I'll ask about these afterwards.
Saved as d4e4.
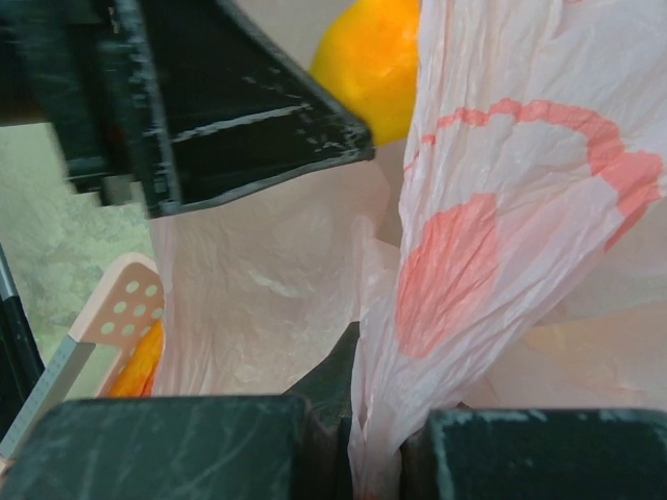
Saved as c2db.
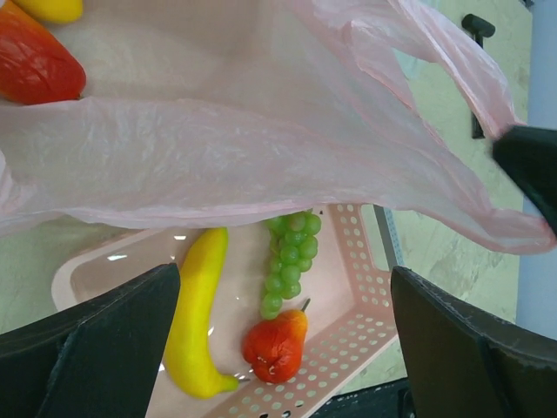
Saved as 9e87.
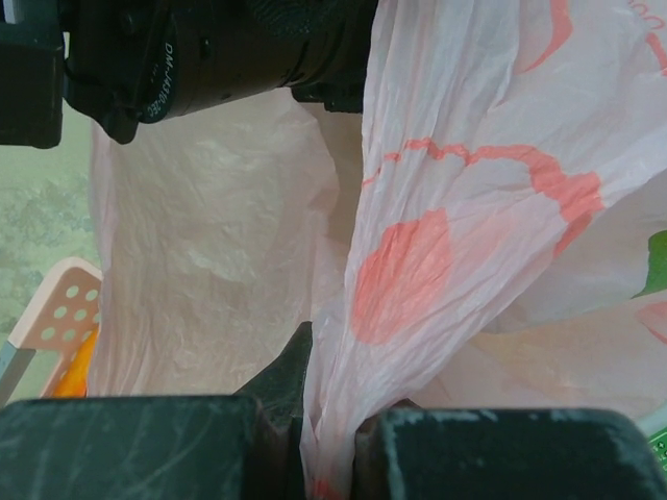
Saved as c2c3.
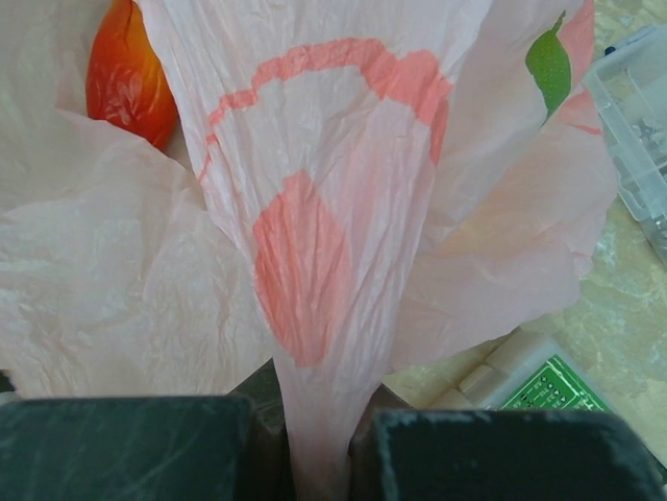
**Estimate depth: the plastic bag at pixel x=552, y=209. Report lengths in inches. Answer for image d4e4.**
It's 3.2 in away.

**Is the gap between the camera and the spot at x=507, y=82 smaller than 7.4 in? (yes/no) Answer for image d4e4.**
yes

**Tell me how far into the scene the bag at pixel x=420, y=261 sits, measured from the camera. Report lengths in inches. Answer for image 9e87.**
3.7 in, roughly.

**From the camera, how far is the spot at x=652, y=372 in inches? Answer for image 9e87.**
The spot at x=652, y=372 sits about 9.4 in away.

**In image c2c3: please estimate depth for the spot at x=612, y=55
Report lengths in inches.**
The spot at x=612, y=55 sits about 10.1 in away.

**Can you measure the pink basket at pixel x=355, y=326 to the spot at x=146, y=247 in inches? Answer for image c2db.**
About 9.6 in apart.

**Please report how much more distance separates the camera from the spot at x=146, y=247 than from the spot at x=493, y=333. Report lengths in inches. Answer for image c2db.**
Just about 9.8 in.

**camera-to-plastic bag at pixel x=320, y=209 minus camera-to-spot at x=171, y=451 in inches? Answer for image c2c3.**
The plastic bag at pixel x=320, y=209 is 1.9 in farther back.

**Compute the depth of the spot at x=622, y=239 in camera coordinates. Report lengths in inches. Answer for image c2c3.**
10.9 in or so.

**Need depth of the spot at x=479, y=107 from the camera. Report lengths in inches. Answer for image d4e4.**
The depth is 3.3 in.

